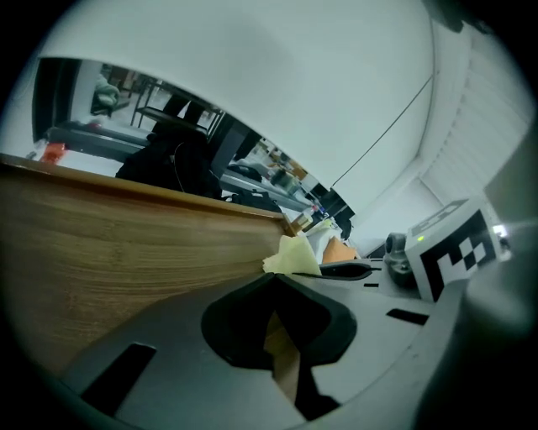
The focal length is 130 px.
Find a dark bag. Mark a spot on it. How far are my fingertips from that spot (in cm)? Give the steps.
Where the fingertips would meet: pixel (280, 272), depth ≈ 11.0 cm
Dark bag: pixel (255, 199), depth ≈ 71.2 cm
Forward = object depth - fingertip depth = 71.2 - 11.0 = 60.2 cm
Right of the fingertips ≈ -10.2 cm
Down from the fingertips ≈ -13.4 cm
Distance = sqrt(forward^2 + right^2 + down^2) = sqrt(60.2^2 + (-10.2)^2 + (-13.4)^2) = 62.5 cm
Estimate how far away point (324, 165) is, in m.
0.73
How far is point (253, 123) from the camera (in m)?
0.40
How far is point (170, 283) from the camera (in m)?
0.08
